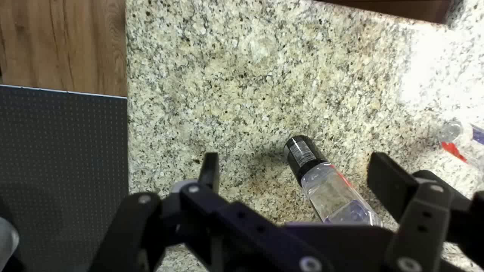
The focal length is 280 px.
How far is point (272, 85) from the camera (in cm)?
51.4
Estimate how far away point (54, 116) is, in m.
1.331
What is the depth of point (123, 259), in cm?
7.9
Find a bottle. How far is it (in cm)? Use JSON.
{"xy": [340, 206], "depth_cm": 36.1}
